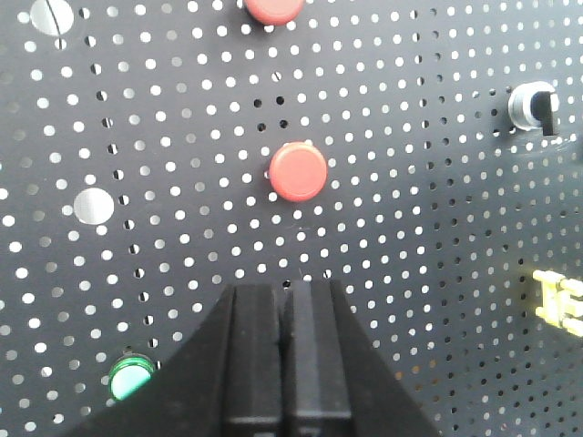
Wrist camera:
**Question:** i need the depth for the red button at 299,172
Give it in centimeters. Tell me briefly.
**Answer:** 28.7 centimeters, roughly.

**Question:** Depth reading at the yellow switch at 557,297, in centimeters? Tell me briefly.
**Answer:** Roughly 35.4 centimeters.

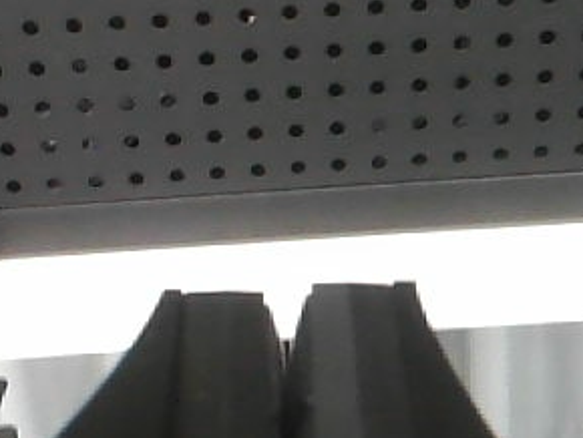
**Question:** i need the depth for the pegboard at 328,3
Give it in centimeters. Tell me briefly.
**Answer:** 36.2 centimeters, roughly.

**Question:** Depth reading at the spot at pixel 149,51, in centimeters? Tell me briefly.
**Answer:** Roughly 36.4 centimeters.

